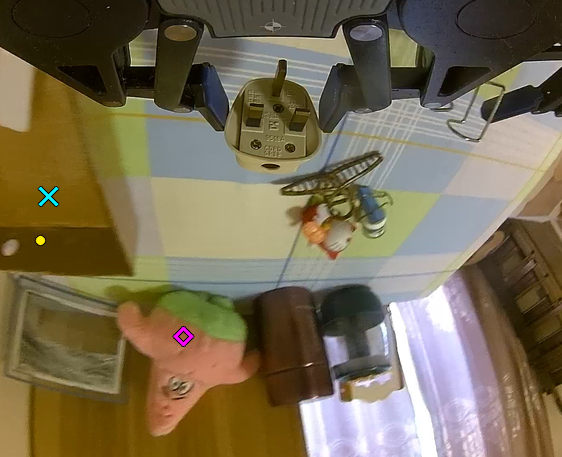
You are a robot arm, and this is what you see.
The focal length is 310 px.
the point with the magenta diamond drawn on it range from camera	42 centimeters
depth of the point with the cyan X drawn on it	27 centimeters
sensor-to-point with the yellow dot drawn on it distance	30 centimeters
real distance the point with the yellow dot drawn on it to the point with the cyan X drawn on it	7 centimeters
